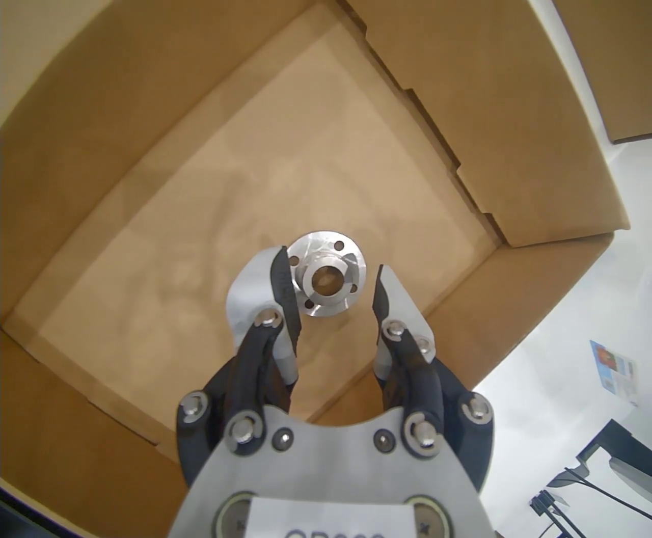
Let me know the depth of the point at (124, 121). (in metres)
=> 0.098m
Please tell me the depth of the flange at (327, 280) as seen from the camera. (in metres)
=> 0.158m
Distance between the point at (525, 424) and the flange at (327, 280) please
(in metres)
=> 0.274m
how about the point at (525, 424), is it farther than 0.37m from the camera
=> No
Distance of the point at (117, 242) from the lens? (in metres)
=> 0.135m
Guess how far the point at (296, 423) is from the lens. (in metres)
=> 0.063m
